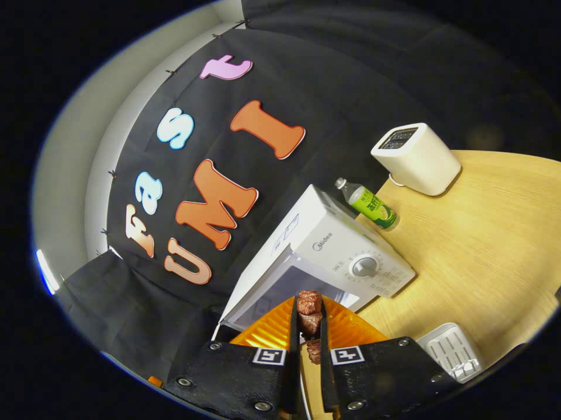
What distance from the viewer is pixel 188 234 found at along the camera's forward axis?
846mm

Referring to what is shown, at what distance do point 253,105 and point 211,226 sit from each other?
0.621m

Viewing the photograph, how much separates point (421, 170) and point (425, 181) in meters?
0.037

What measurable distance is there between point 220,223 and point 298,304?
2.439 feet

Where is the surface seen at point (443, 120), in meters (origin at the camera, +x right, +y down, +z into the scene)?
(0.703, -0.472, 0.496)

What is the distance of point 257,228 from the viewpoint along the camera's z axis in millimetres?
798

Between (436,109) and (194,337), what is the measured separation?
72.81 inches

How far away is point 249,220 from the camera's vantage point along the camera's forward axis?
0.789 m

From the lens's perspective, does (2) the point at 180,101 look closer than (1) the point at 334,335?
No

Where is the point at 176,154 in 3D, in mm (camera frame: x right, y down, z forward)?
(-496, -290, 745)

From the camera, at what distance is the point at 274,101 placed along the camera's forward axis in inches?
25.23

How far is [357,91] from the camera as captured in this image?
568mm

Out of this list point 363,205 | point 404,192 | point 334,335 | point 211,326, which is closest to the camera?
point 334,335

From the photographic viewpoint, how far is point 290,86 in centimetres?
61.1

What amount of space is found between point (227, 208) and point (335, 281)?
0.612 meters

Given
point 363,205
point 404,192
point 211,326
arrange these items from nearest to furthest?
1. point 363,205
2. point 404,192
3. point 211,326

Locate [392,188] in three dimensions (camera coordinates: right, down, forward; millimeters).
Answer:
(422, -98, 614)

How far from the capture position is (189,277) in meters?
0.963

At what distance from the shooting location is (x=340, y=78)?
1.840 feet

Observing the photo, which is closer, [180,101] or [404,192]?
[404,192]

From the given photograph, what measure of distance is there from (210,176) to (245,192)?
0.573ft

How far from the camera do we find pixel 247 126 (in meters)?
0.681
